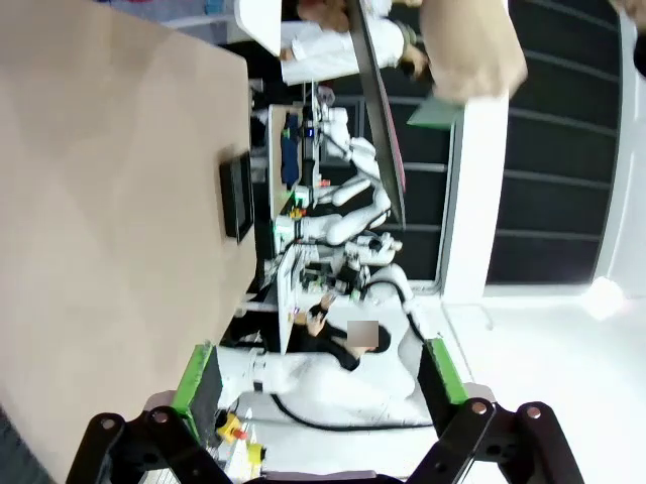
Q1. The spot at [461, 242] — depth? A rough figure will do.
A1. About 4.8 m.

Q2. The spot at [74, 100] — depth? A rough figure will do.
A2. About 0.3 m.

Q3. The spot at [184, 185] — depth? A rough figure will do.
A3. About 0.5 m.

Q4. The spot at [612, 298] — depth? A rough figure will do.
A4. About 2.4 m.

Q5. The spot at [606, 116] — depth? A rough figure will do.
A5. About 4.1 m.

